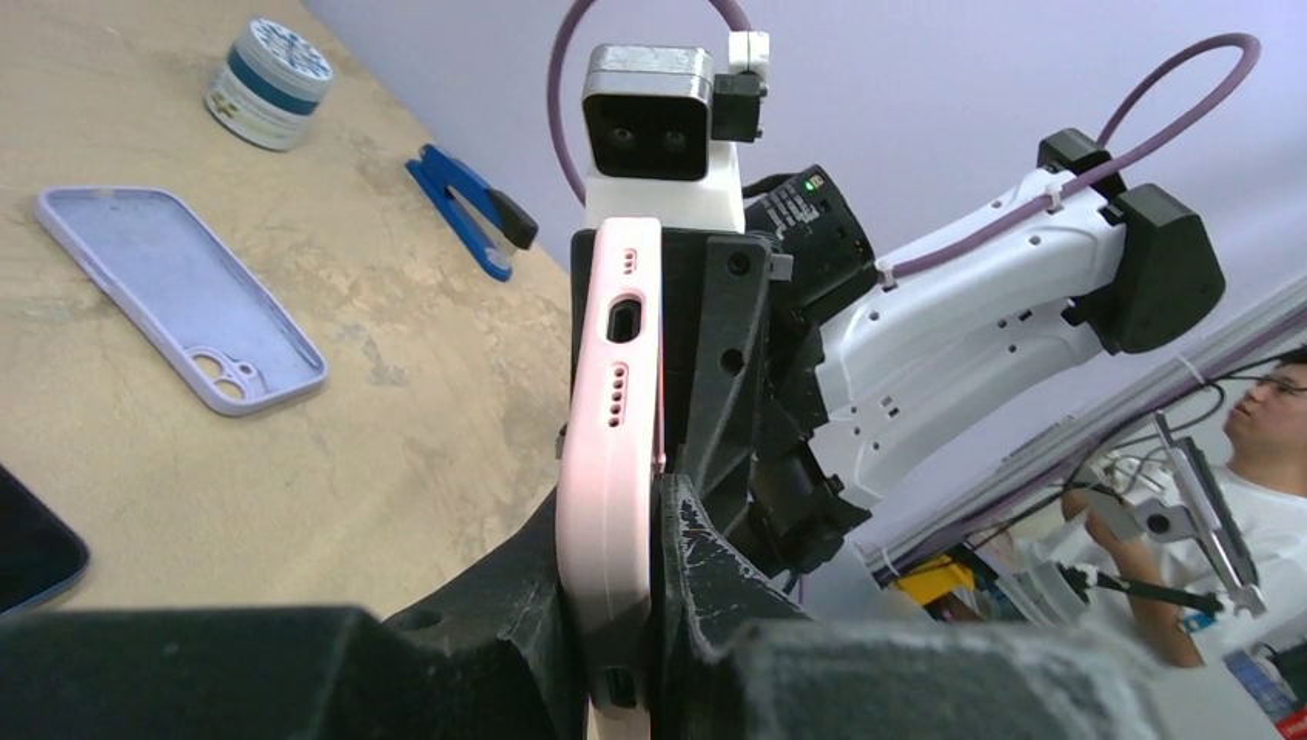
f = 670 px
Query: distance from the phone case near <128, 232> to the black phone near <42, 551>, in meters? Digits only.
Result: 0.198
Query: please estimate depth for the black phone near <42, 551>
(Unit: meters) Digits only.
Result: 0.239
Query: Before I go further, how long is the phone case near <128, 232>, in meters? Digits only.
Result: 0.156
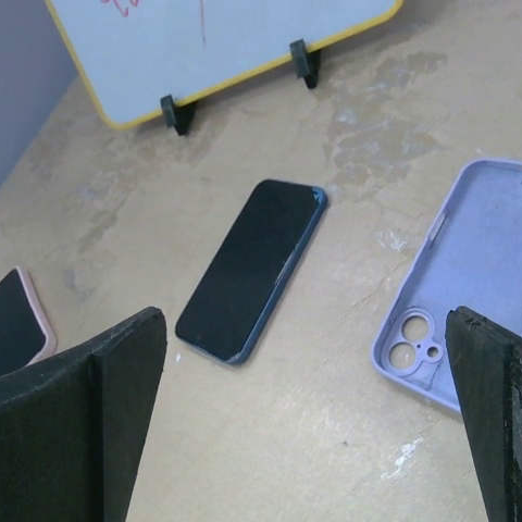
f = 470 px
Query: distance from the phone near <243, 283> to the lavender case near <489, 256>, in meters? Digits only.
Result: 0.171
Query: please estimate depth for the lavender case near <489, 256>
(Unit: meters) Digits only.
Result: 0.272
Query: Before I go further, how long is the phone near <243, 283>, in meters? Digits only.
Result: 0.143
